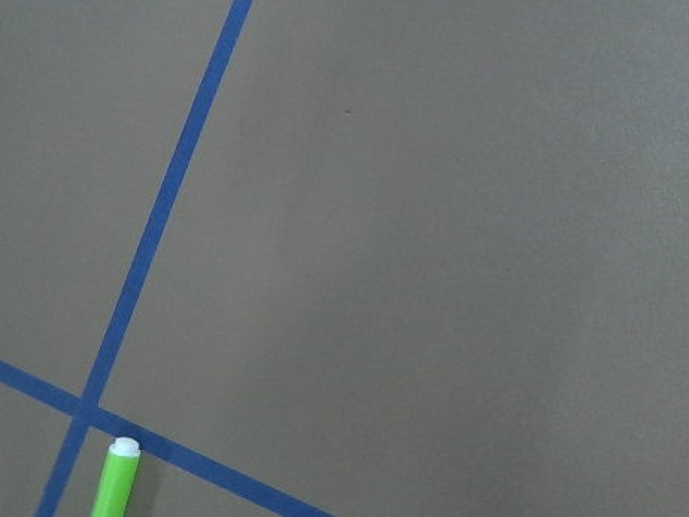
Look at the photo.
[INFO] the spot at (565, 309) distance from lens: 30.9 centimeters
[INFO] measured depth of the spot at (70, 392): 34.9 centimeters
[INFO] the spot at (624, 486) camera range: 29.7 centimeters
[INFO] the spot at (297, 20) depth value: 34.8 centimeters
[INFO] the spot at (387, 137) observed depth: 33.3 centimeters
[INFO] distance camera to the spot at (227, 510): 32.7 centimeters
